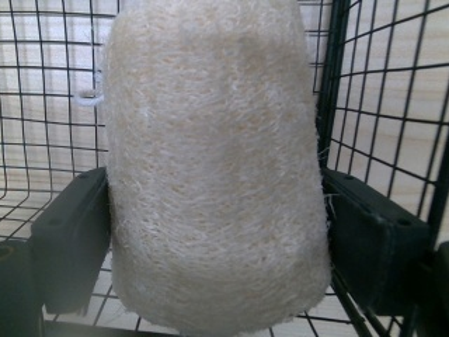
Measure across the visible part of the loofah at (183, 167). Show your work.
Actual size ≈ 5.4 cm
Endpoints: (108, 173), (317, 159)
Size in the image = √((317 - 108)² + (173 - 159)²) = 209 px
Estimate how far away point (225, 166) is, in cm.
7.0
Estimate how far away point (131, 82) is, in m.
0.072
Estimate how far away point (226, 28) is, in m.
0.067
